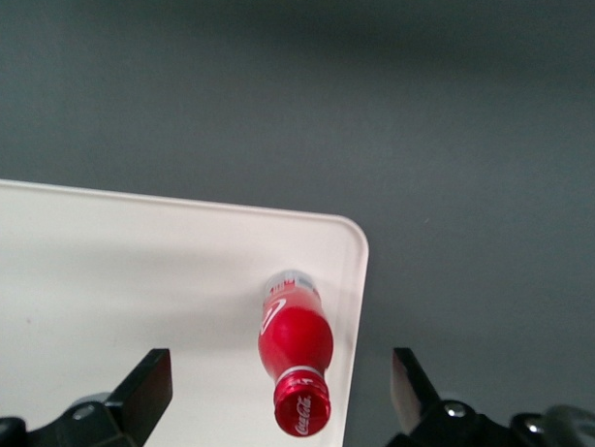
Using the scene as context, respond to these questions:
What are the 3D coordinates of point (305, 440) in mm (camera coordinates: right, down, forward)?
(8, 219, 371)

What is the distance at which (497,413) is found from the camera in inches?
15.19

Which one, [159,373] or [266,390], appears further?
[266,390]

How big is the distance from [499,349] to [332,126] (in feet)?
0.93

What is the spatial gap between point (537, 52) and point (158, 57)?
1.133 ft

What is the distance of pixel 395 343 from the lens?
1.205ft

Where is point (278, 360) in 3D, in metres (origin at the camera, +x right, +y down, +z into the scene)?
(-0.010, 0.072, 0.197)

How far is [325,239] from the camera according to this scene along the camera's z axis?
0.35 meters

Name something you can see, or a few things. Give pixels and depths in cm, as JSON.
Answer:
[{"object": "bottle", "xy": [297, 347], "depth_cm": 19.9}, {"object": "tray", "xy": [132, 284], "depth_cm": 33.8}]

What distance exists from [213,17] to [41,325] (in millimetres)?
313

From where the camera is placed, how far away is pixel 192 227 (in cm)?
33.7

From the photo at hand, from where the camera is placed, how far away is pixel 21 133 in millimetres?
318

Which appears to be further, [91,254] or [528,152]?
[528,152]

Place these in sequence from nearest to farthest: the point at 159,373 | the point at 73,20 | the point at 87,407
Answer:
the point at 87,407 → the point at 159,373 → the point at 73,20

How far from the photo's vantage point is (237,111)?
330mm

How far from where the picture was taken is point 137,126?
0.32 metres

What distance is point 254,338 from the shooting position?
0.35m

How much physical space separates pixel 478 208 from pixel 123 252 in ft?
1.09
